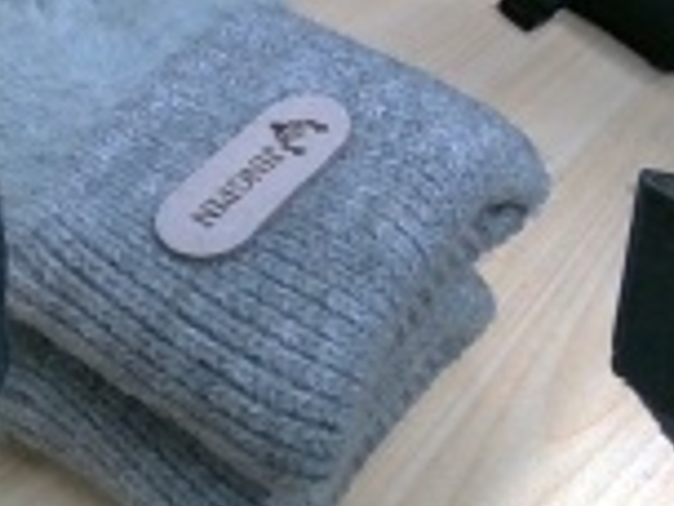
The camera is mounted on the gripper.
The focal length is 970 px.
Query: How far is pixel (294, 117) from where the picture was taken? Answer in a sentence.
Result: The z-distance from the camera to pixel (294, 117) is 16.0 cm.
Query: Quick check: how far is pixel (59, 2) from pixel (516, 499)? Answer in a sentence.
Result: From pixel (59, 2) to pixel (516, 499) it is 13.3 cm.
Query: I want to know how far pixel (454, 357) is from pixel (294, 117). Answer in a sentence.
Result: Measured point to point, pixel (454, 357) and pixel (294, 117) are 7.4 cm apart.
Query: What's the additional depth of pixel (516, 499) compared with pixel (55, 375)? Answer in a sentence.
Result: With pixel (55, 375) set to zero depth, pixel (516, 499) sits at 4.0 cm.
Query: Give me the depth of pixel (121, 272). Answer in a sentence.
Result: Along the camera's viewing axis, pixel (121, 272) is 14.7 cm out.
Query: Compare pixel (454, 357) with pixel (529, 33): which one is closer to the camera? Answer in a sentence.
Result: Between pixel (529, 33) and pixel (454, 357), the nearer to the camera turns out to be pixel (454, 357).
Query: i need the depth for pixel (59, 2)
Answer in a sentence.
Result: The camera sees pixel (59, 2) at a depth of 17.6 cm.
